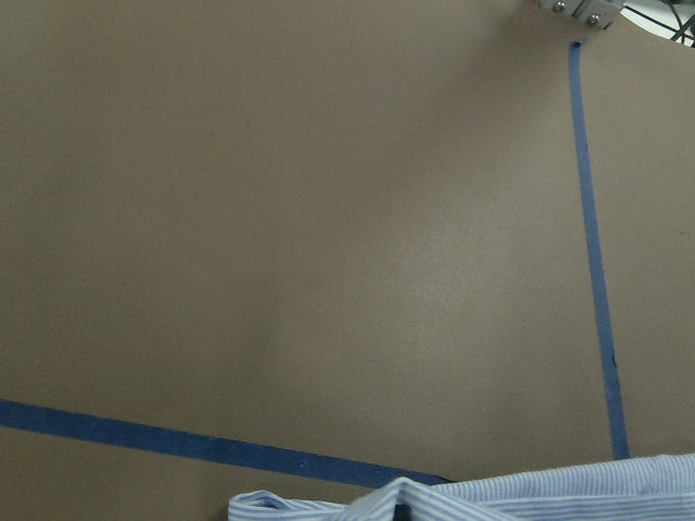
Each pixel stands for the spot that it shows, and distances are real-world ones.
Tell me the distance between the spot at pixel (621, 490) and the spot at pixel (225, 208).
0.245 m
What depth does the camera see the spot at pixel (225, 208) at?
0.269 m
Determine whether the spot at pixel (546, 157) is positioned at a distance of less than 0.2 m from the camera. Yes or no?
No
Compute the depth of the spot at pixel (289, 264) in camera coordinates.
0.264 m
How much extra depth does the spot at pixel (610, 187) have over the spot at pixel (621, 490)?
0.104 m
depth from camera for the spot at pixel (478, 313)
0.281 m
